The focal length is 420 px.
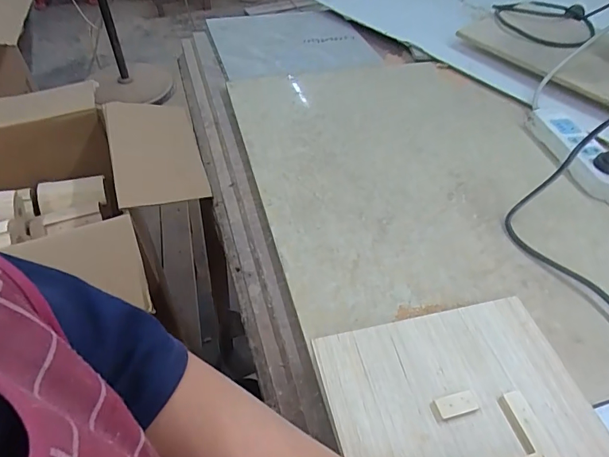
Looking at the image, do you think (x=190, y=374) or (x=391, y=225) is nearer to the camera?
(x=190, y=374)

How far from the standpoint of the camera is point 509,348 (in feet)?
1.26

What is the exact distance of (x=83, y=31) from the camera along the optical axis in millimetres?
2230

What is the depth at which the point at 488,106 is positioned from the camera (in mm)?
675

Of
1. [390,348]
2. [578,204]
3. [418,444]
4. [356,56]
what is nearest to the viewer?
[418,444]

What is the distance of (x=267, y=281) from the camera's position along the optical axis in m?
0.46

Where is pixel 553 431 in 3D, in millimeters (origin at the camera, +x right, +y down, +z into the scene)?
(197, 160, 341)

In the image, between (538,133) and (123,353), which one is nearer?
(123,353)

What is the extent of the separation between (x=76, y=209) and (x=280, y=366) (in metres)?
0.46

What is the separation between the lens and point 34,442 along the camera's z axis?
5.44 inches

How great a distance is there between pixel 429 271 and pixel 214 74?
1.838 feet

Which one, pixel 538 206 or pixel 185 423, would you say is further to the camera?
pixel 538 206

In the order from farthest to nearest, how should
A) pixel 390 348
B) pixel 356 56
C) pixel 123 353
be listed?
pixel 356 56
pixel 390 348
pixel 123 353

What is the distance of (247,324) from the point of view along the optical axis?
46.0cm

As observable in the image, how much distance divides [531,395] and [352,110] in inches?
17.62

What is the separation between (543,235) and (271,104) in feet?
1.38

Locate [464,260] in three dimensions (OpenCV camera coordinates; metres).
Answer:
(0.179, 0.035, 0.477)

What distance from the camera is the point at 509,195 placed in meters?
0.54

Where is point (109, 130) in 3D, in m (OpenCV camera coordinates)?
(-0.339, -0.170, 0.721)

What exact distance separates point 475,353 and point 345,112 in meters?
0.40

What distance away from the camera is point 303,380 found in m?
0.40

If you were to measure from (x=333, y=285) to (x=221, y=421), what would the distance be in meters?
0.21

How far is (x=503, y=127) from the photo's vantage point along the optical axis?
0.64m
